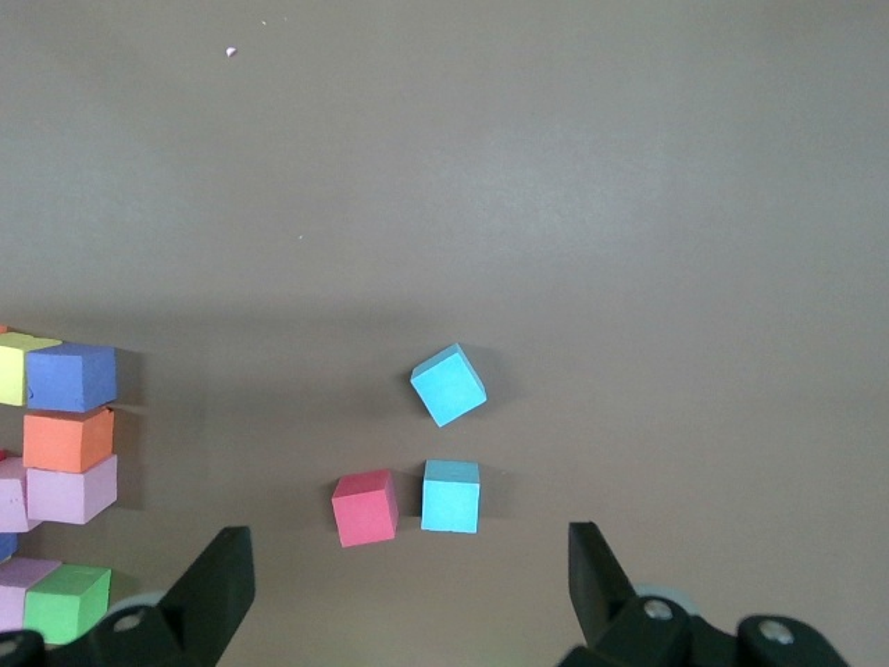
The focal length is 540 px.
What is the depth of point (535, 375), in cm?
62.0
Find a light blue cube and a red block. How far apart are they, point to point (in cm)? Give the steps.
Light blue cube: pixel (446, 381), depth: about 56.3 cm
Red block: pixel (366, 507), depth: about 58.6 cm
Gap in the image plane: about 16.6 cm
Depth gap = 58.6 - 56.3 = 2.3 cm
Distance = sqrt(gap in the image plane^2 + depth gap^2) = sqrt(16.6^2 + 2.3^2) = 16.8 cm
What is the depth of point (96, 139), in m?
0.58
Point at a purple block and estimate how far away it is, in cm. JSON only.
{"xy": [60, 496], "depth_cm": 58.5}
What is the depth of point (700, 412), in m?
0.63
